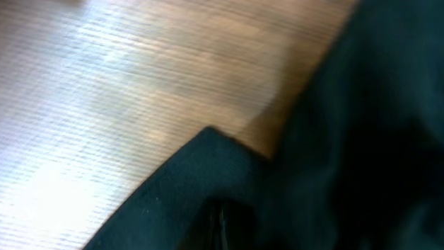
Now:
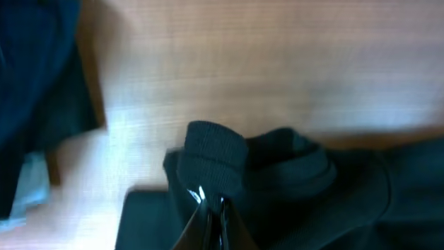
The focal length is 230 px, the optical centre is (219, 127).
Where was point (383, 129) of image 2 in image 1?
out of view
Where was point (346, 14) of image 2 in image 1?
out of view
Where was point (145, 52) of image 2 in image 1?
out of view
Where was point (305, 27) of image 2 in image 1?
out of view
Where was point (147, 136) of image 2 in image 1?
[182, 56]
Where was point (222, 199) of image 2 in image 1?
on the gripper
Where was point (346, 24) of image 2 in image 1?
out of view
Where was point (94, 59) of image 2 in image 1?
out of view
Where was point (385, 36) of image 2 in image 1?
out of view
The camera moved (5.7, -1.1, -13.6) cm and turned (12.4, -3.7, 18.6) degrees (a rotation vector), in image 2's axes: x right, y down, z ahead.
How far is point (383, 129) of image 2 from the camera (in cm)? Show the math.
Same point in image 1: out of view, so can't triangulate
Estimated depth ~ 23.5 cm
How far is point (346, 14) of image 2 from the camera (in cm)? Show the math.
Same point in image 1: out of view, so can't triangulate
Estimated depth ~ 23.1 cm
